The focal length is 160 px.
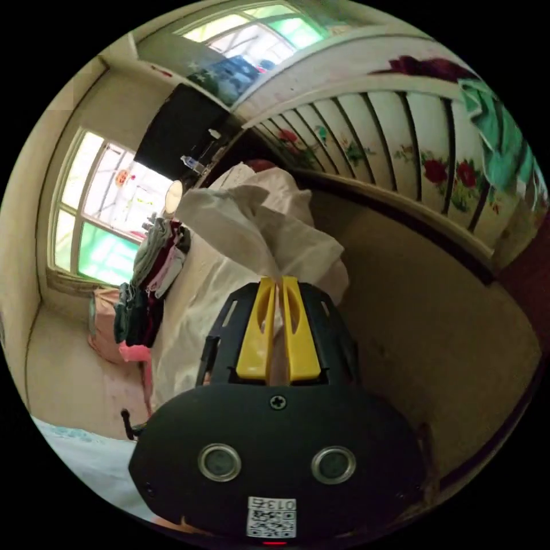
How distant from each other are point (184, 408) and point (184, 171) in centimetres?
181.9

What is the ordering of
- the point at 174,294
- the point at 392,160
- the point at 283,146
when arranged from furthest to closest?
the point at 283,146 → the point at 174,294 → the point at 392,160

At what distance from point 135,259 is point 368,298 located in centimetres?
132.9

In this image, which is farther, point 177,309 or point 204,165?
point 204,165

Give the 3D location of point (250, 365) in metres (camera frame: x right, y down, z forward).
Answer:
(-0.011, 0.036, 0.062)

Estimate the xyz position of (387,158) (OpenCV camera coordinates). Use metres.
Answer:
(0.439, -0.477, 0.432)

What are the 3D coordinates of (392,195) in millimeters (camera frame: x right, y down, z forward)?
(560, -408, 589)

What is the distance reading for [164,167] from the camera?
3.596ft

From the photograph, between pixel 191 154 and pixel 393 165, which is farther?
pixel 191 154

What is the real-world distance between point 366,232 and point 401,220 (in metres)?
0.251

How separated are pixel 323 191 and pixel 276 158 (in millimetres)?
507

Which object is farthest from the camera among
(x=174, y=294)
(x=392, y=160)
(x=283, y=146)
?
(x=283, y=146)

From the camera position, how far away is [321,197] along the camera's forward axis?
1.274 m

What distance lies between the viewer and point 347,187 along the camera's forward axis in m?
0.877

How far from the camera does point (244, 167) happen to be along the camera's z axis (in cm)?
57.2

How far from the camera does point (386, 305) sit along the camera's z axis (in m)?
0.777

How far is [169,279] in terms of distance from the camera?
0.711 m

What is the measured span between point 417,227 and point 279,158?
1179 mm

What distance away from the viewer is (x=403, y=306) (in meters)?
0.709

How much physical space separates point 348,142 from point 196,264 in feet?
2.694

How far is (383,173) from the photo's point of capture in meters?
0.530

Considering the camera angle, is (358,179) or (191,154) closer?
(358,179)

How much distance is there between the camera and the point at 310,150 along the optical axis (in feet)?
2.547
